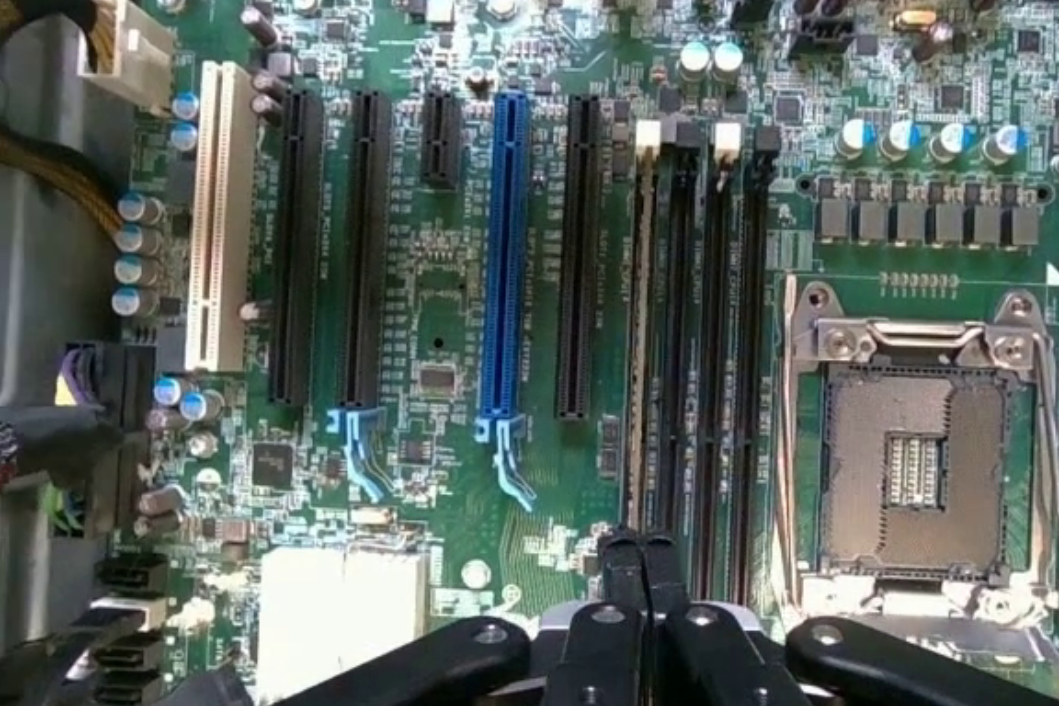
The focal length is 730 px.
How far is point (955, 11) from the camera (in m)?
0.203
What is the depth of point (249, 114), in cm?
20.5
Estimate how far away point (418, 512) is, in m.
0.208
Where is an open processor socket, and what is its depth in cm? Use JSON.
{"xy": [914, 460], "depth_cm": 19.9}
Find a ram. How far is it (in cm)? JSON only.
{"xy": [638, 330], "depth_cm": 20.3}
